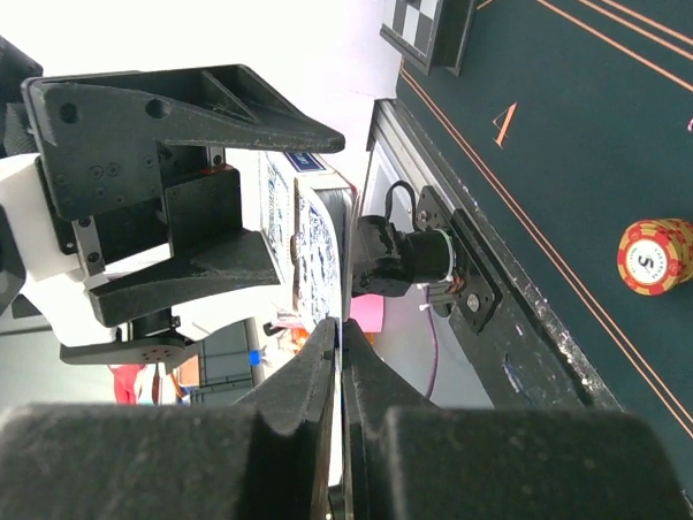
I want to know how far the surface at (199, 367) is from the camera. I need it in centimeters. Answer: It's about 252.2 cm away.
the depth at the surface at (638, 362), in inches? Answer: About 12.2 in from the camera.
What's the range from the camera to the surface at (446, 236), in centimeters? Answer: I'd say 53.1 cm.
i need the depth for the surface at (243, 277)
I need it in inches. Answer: 9.3 in or so.
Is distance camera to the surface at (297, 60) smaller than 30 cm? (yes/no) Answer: no
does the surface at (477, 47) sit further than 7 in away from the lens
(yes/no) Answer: yes
